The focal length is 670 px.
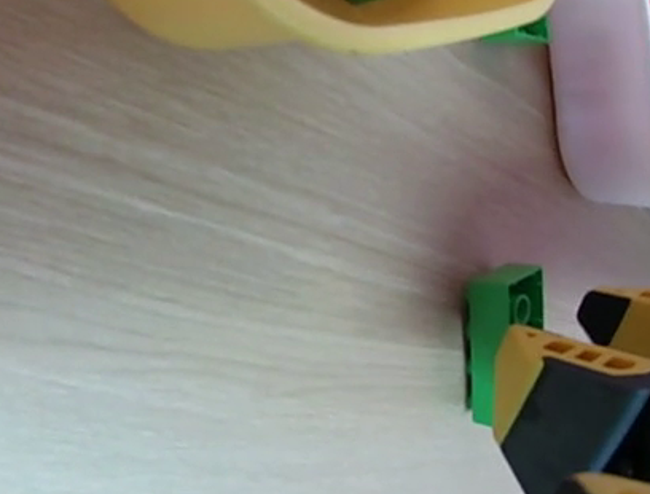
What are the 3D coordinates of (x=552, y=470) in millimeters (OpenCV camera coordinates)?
(71, 70, 191)

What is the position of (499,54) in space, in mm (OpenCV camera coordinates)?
(80, -85, 287)

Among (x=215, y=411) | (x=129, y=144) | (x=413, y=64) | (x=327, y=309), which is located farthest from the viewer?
(x=413, y=64)

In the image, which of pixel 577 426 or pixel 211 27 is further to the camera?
pixel 577 426

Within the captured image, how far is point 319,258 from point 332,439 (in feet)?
0.21

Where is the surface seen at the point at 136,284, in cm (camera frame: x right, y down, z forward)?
(-4.9, 1.0, 17.1)

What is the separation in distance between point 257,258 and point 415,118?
0.09 m

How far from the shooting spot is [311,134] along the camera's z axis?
210 millimetres

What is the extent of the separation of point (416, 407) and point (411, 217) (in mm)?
74

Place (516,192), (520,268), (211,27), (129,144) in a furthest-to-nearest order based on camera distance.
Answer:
(516,192)
(520,268)
(129,144)
(211,27)

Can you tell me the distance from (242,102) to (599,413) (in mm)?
138

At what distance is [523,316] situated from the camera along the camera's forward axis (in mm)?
273

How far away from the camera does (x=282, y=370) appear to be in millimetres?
207

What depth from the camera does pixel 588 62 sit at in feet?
0.97

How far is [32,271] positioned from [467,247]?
0.18 meters

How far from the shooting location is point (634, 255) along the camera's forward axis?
0.42 metres

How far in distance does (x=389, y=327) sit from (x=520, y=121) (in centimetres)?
12.5

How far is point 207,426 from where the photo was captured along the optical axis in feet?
0.62

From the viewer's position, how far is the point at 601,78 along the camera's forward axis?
29.1 cm

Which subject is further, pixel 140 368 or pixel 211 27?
pixel 140 368

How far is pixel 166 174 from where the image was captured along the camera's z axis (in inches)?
6.89

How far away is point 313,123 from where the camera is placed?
211 mm

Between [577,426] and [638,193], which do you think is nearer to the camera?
[577,426]
